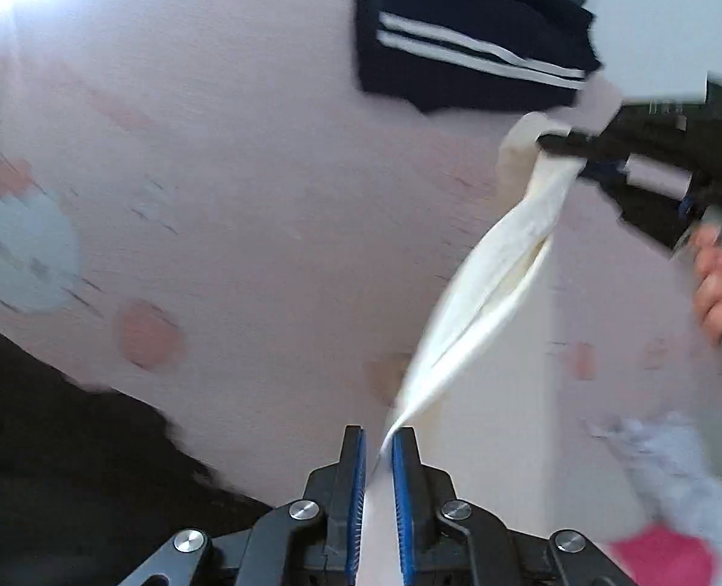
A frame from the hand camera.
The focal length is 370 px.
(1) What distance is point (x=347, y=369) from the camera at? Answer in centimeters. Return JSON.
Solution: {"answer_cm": 40.5}
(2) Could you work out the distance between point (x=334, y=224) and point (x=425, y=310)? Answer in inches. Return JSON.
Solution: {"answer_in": 5.4}
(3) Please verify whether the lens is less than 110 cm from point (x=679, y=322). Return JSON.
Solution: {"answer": true}
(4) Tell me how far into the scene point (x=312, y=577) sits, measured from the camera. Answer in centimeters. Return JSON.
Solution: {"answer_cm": 6.0}
